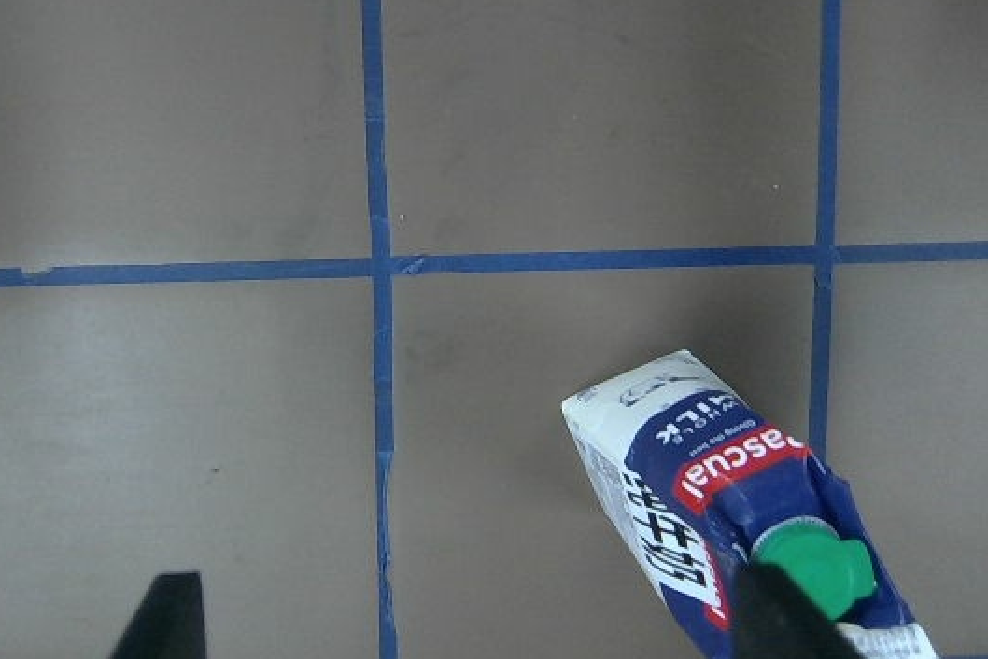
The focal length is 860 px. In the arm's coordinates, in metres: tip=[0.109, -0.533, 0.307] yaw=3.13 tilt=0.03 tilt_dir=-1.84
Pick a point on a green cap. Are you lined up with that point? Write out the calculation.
Green cap: at (828, 564)
Going straight down, the gripper lands at: (418, 344)
Gap right in the image: about 0.130 m
Gap up in the image: about -0.048 m
Image right, in the arm's axes = (cos(yaw), sin(yaw)) = (cos(3.13), sin(3.13)) = (-1.000, 0.012)
Image up, in the arm's axes = (-sin(yaw), cos(yaw)) = (-0.012, -1.000)
Move = gap right * image right + gap up * image up = 0.130 * (-1.000, 0.012) + (-0.048) * (-0.012, -1.000) = (-0.129, 0.050) m
New position = tip + move = (0.109, -0.533) + (-0.129, 0.050) = (-0.020, -0.483) m
Distance to move = sqrt((-0.129)^2 + 0.050^2) = 0.138 m
Lined up (within 0.02 m)? 0.138 >= 0.02, so no
